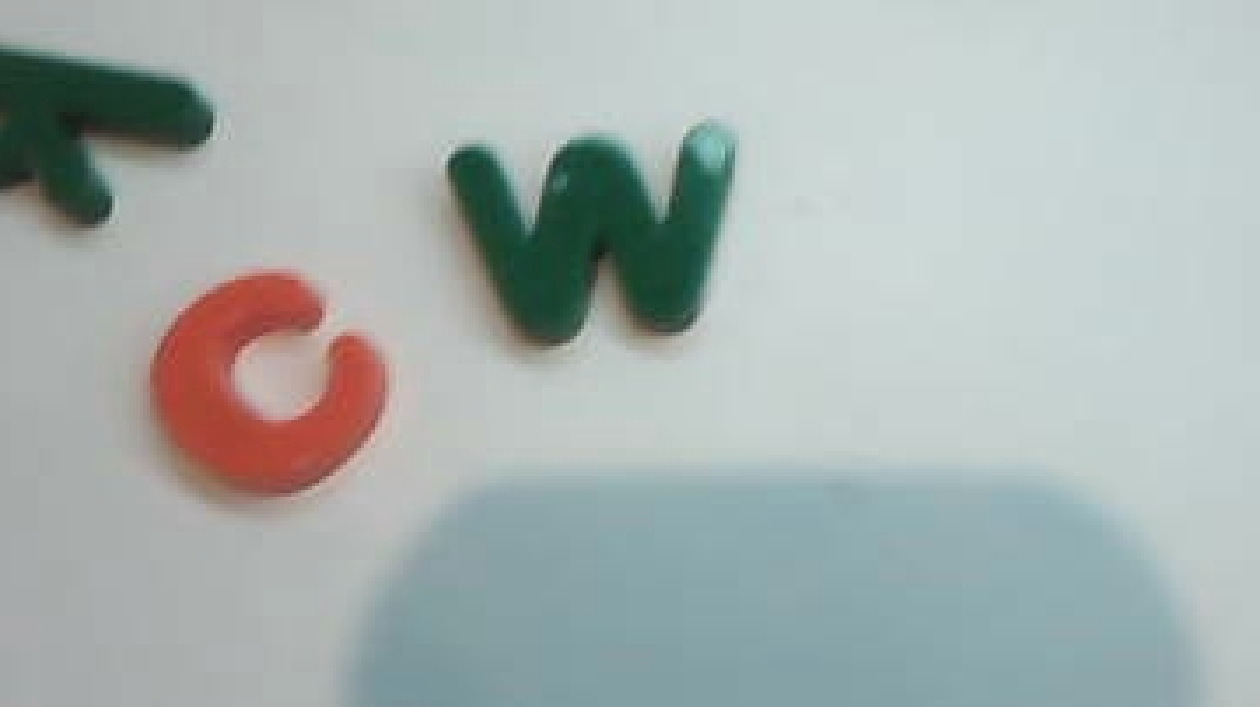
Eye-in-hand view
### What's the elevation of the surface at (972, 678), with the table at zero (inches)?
It's 0.0 in up.

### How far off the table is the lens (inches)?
It's 6.5 in up.

